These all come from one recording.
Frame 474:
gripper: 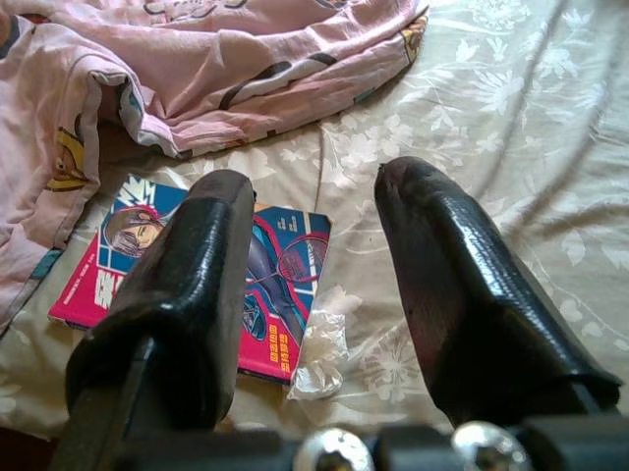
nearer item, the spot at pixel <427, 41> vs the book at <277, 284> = The book at <277, 284>
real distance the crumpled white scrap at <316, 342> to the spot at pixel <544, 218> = 0.262m
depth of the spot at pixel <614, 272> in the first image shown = 0.362m
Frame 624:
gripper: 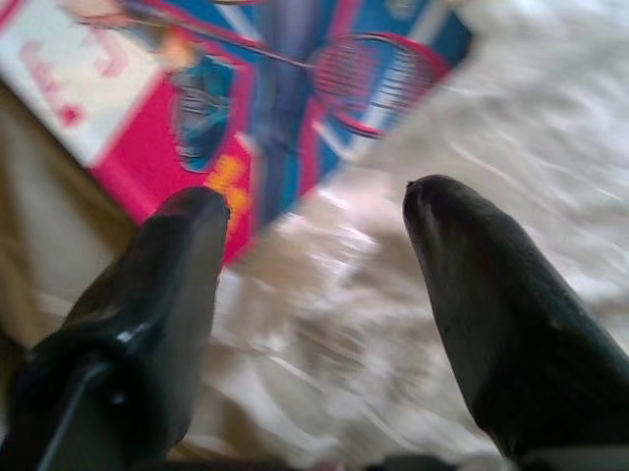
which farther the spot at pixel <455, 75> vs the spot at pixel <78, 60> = The spot at pixel <455, 75>
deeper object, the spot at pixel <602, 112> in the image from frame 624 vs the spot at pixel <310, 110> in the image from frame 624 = The spot at pixel <602, 112> in the image from frame 624
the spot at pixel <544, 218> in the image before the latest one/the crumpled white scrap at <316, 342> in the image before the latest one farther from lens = The spot at pixel <544, 218> in the image before the latest one
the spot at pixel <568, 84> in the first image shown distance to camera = 0.493m
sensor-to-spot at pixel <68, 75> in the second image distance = 0.121m
